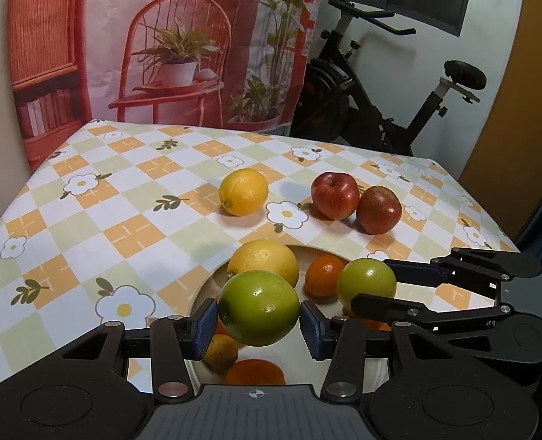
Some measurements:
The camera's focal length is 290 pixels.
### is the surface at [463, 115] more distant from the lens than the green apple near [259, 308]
Yes

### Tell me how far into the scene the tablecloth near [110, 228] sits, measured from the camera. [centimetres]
29

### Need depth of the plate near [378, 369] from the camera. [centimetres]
21

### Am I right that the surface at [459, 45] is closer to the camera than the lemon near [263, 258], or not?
No

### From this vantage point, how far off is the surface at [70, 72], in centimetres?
54

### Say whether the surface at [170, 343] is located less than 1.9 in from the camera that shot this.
No

